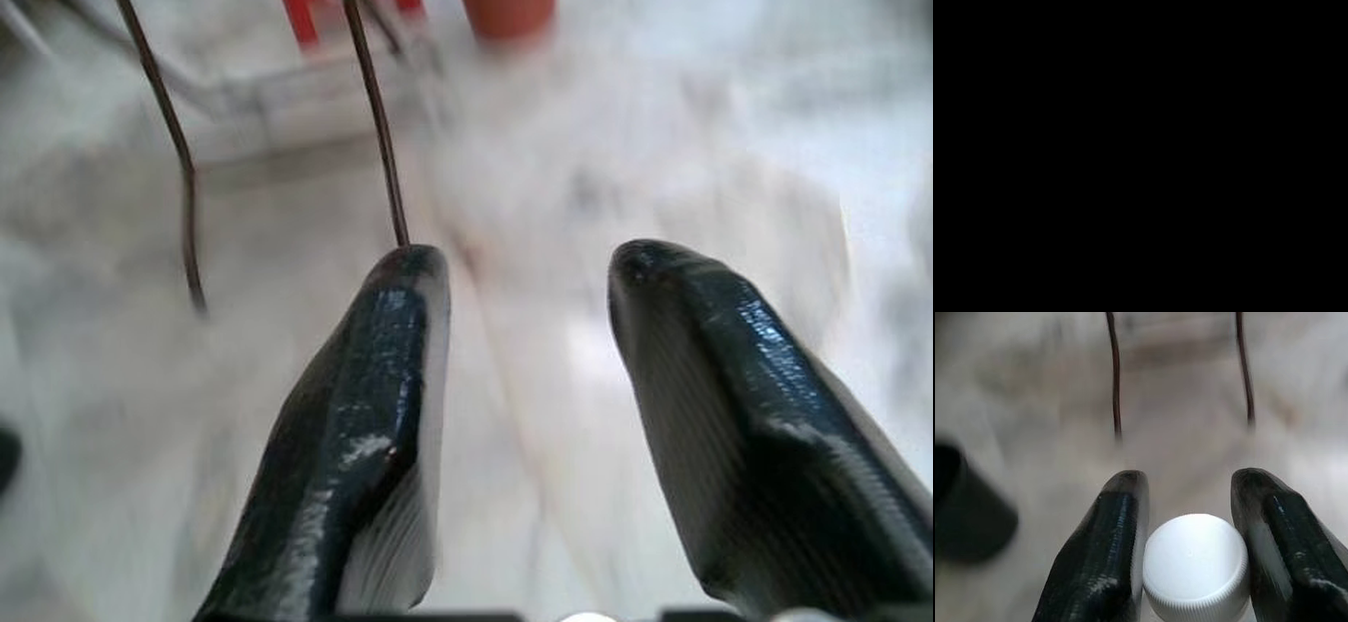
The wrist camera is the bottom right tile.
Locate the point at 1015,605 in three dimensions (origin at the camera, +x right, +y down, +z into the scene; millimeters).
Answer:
(-339, 373, 927)

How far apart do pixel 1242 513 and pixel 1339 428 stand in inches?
40.94

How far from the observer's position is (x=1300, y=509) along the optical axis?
66 millimetres

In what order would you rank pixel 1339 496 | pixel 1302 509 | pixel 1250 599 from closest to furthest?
pixel 1302 509 → pixel 1250 599 → pixel 1339 496

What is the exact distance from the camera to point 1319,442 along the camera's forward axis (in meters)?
0.943

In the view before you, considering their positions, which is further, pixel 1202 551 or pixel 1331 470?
pixel 1331 470

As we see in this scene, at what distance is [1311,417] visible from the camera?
0.989m

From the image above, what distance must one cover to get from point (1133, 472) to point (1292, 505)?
42 mm

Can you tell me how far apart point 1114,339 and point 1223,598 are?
1.080 m

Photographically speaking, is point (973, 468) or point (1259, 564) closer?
point (1259, 564)

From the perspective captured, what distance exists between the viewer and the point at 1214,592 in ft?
0.236

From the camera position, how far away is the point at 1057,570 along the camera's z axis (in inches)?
2.46

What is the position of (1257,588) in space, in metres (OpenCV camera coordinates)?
(0.027, 0.028, 0.076)

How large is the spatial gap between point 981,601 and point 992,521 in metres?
0.225

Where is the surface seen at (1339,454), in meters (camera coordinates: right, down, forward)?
(0.570, -0.036, 0.915)

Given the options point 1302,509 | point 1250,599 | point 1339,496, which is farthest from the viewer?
point 1339,496

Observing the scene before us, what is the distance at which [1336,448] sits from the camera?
0.924 meters

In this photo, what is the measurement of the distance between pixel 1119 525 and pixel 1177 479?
36.38 inches

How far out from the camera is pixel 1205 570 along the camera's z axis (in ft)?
0.249

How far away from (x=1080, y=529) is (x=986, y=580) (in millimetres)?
1060

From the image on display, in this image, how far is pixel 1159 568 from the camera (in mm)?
80

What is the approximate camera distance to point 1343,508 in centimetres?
86.1

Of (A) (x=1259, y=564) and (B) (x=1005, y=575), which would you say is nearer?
(A) (x=1259, y=564)
